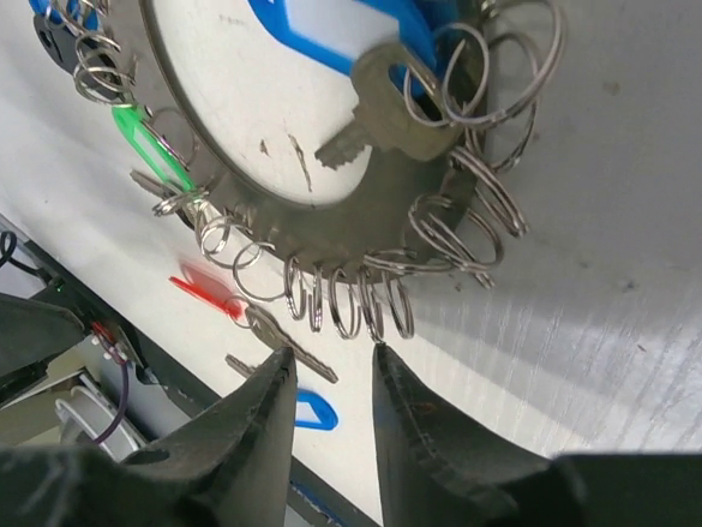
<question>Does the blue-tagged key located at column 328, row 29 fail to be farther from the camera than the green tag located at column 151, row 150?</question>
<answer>Yes</answer>
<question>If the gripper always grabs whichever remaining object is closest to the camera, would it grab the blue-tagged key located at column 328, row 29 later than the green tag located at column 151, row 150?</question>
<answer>No</answer>
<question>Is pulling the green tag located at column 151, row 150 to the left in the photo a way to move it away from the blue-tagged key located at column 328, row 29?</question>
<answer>Yes</answer>
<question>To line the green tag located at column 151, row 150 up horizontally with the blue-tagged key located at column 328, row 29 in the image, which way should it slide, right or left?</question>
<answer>Right</answer>
